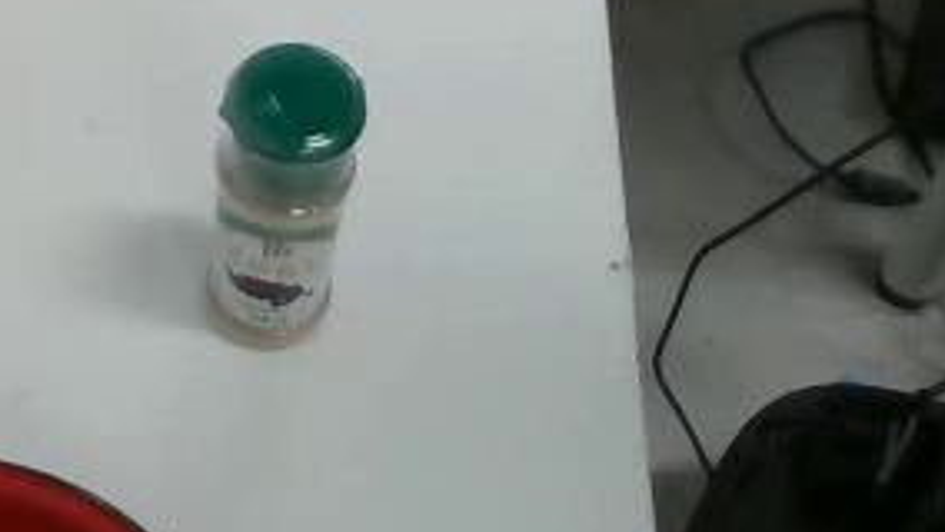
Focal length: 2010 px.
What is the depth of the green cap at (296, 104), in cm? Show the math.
Real size ~ 3.7 cm
Edge pixels: (221, 104), (364, 104)
Size in pixels = 364 - 221 = 143 px
Distance = focal length * real size / size in pixels = 2010 * 3.7 / 143 = 52.0 cm
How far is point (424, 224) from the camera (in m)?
0.624
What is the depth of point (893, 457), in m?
0.998
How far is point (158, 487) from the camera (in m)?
0.582
